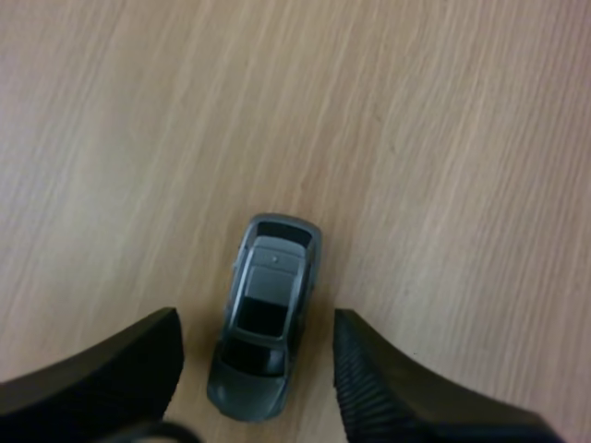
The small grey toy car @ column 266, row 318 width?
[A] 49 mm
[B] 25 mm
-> B
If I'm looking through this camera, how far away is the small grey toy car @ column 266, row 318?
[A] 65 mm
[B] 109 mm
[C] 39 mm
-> B
